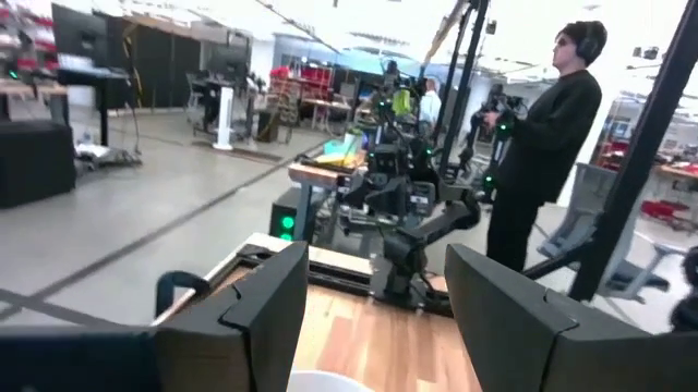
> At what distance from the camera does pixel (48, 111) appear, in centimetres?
313.1 centimetres
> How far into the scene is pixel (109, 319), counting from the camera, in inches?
68.4 inches
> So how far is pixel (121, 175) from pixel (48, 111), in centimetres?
81.3 centimetres
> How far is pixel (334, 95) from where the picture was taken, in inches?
218.8 inches
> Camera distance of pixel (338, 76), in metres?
5.458 metres
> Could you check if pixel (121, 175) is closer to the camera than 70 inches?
no
